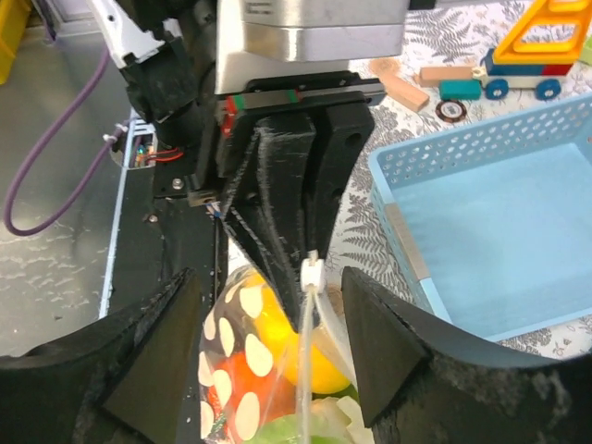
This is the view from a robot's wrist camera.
How much farther away does the surface at [396, 110] sit than the surface at [377, 241]? (Unit: cm) Answer in JSON. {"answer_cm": 8.9}
How much farther away does the surface at [531, 142] sit than the surface at [360, 144]? (Unit: cm) Answer in JSON. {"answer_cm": 31.1}
How much farther away does the surface at [76, 262] sit than the surface at [208, 127]? (Unit: cm) Answer in JSON. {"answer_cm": 28.6}
